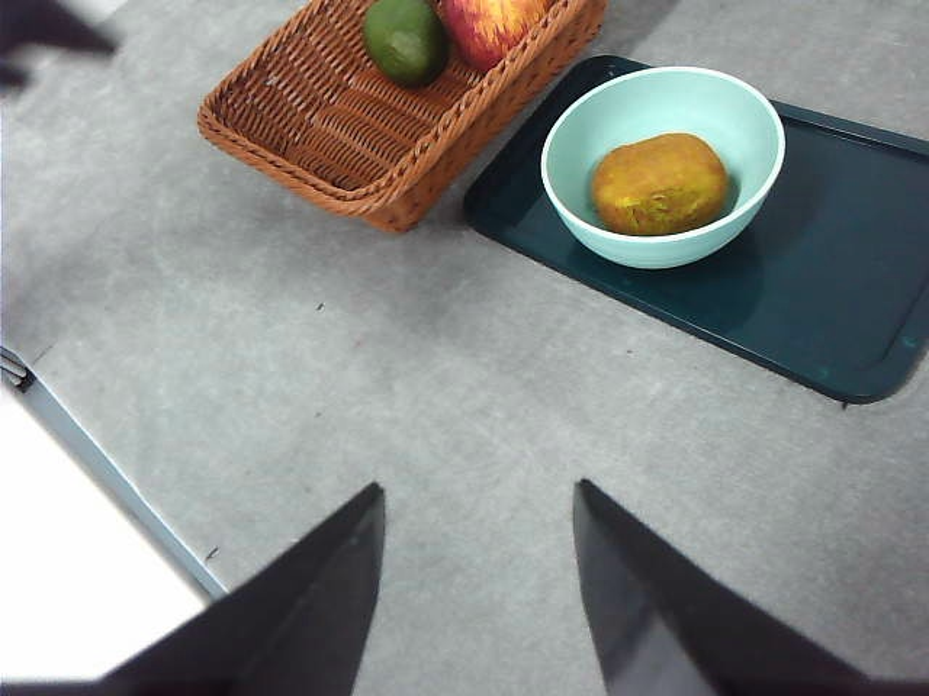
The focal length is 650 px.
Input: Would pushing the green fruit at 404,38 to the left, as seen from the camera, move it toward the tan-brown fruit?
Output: No.
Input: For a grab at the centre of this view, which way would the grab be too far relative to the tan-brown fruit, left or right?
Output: Left.
